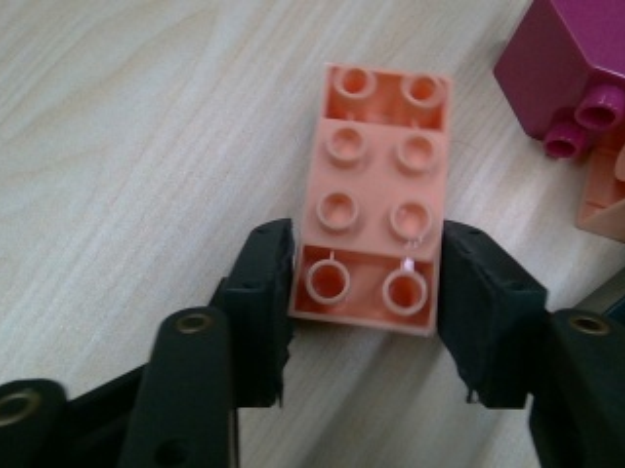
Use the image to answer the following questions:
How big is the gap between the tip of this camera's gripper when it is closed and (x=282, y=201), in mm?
28

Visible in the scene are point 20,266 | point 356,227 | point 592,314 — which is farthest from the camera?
point 20,266

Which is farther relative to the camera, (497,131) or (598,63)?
(497,131)

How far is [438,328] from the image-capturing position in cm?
10.2

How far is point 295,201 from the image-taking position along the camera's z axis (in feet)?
0.387

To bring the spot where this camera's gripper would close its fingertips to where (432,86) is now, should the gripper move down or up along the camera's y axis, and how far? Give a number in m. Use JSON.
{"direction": "up", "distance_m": 0.040}

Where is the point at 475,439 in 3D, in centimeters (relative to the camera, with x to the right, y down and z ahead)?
(3.9, 4.9, 10.0)

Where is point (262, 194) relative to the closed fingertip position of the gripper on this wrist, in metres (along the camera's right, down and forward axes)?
(-0.028, -0.019, 0.006)

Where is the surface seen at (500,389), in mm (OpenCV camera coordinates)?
(33, 27, 72)

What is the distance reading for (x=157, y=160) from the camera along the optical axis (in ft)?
0.405

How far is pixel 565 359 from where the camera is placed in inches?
2.31

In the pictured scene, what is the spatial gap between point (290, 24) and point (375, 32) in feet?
0.089

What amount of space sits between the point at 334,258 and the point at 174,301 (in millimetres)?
49

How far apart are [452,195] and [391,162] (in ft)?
0.114

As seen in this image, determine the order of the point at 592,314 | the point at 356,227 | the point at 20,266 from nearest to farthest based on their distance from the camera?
the point at 592,314 → the point at 356,227 → the point at 20,266

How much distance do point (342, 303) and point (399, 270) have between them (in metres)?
0.013

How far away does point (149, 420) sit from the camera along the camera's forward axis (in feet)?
0.168

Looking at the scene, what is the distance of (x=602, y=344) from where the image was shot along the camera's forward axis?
59 mm

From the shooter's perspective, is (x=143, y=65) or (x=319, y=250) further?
(x=143, y=65)

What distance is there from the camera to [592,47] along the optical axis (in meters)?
0.090

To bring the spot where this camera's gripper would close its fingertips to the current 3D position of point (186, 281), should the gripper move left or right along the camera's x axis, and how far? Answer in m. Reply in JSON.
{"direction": "left", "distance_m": 0.047}

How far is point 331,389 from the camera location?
10.5 centimetres

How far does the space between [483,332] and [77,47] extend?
5.62 inches

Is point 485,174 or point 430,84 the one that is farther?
point 485,174

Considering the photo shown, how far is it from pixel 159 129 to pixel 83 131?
0.023 meters

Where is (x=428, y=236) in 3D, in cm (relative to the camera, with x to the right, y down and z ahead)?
(2.4, 0.1, 8.6)

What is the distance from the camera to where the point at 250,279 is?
2.92 inches
